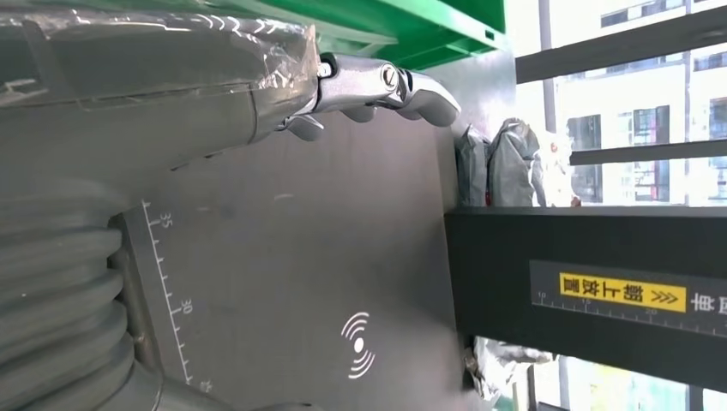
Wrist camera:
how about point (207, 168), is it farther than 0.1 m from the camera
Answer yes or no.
yes
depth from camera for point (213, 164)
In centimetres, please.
20.8 cm
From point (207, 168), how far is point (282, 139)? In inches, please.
2.3 in
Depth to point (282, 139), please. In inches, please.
9.7 in
